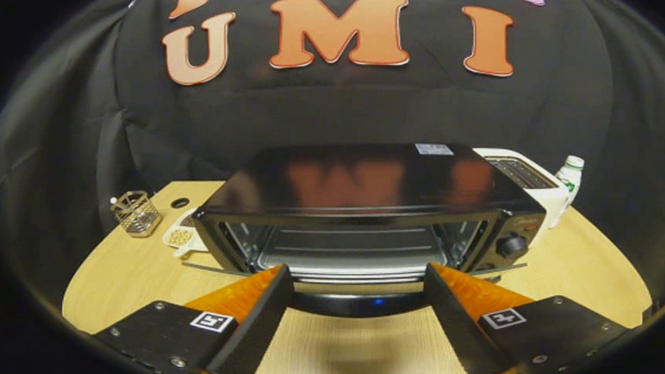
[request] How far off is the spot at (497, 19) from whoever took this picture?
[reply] Roughly 17.9 inches.
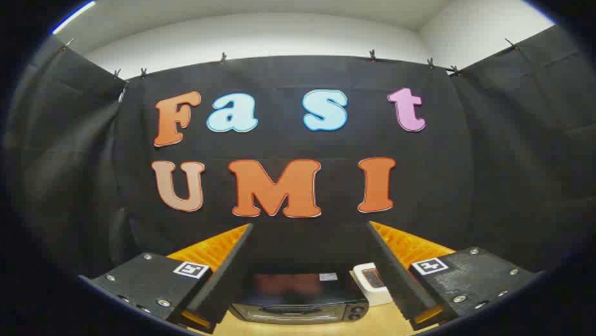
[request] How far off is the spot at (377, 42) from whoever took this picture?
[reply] Roughly 68.7 inches.
